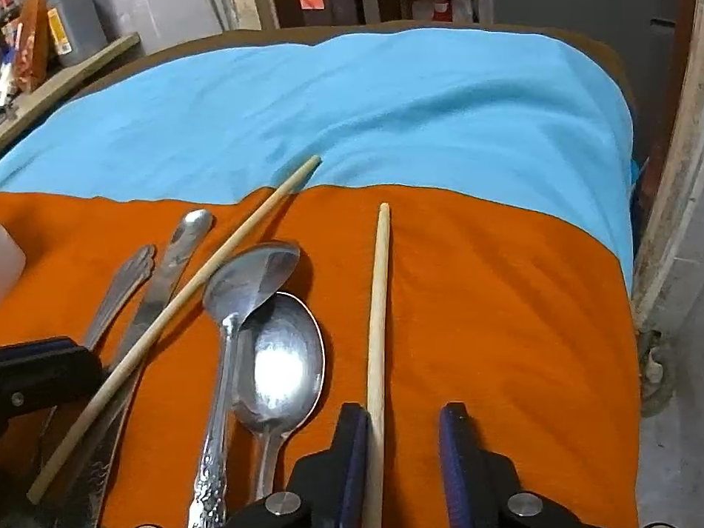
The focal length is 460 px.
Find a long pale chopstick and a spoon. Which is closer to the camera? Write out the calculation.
Long pale chopstick: at (300, 175), depth ≈ 20.2 cm
Spoon: at (280, 342), depth ≈ 14.1 cm
Compare the depths: 14.1 < 20.2
Closer: spoon
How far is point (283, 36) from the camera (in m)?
0.305
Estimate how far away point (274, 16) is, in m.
0.629
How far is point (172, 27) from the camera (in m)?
0.607
